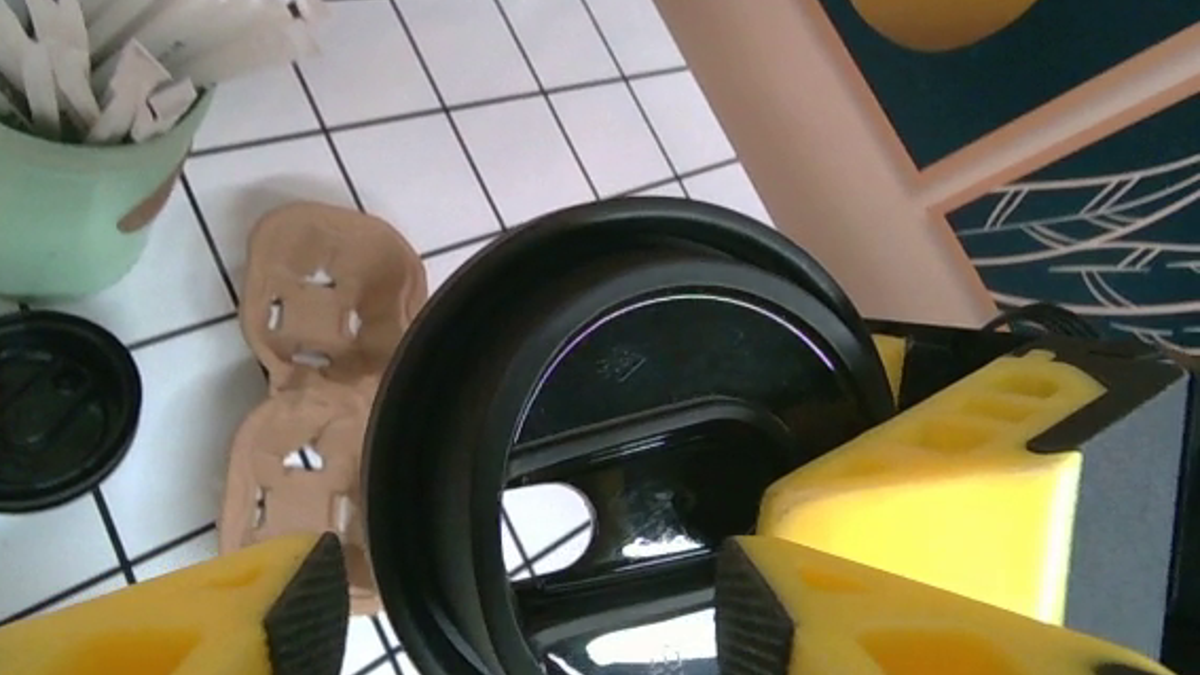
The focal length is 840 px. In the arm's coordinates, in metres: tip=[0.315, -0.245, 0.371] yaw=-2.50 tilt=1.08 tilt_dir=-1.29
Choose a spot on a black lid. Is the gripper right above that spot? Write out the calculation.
Black lid: at (26, 403)
Where the gripper would land: (435, 597)
Error right in the image ≈ -0.047 m
Error up in the image ≈ 0.114 m
Image right, in the arm's axes = (cos(yaw), sin(yaw)) = (cos(-2.50), sin(-2.50)) = (-0.801, -0.598)
Image up, in the arm's axes = (-sin(yaw), cos(yaw)) = (0.598, -0.801)
Move = error right * image right + error up * image up = -0.047 * (-0.801, -0.598) + 0.114 * (0.598, -0.801) = (0.106, -0.063) m
Goal = tip + move = (0.315, -0.245) + (0.106, -0.063) = (0.421, -0.308) m
Distance to move = sqrt(0.106^2 + (-0.063)^2) = 0.123 m
Lined up (within 0.02 m)? 0.123 >= 0.02, so no
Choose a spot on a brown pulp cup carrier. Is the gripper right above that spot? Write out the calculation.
Brown pulp cup carrier: at (337, 286)
Where the gripper would land: (435, 597)
Error right in the image ≈ 0.096 m (measured in the arm's xy plane; from this camera angle, the point appears left of the landing spot)
Error up in the image ≈ 0.219 m
Image right, in the arm's axes = (cos(yaw), sin(yaw)) = (cos(-2.50), sin(-2.50)) = (-0.801, -0.598)
Image up, in the arm's axes = (-sin(yaw), cos(yaw)) = (0.598, -0.801)
Move = error right * image right + error up * image up = 0.096 * (-0.801, -0.598) + 0.219 * (0.598, -0.801) = (0.054, -0.233) m
Goal = tip + move = (0.315, -0.245) + (0.054, -0.233) = (0.369, -0.478) m
Distance to move = sqrt(0.054^2 + (-0.233)^2) = 0.239 m
Lined up (within 0.02 m)? 0.239 >= 0.02, so no
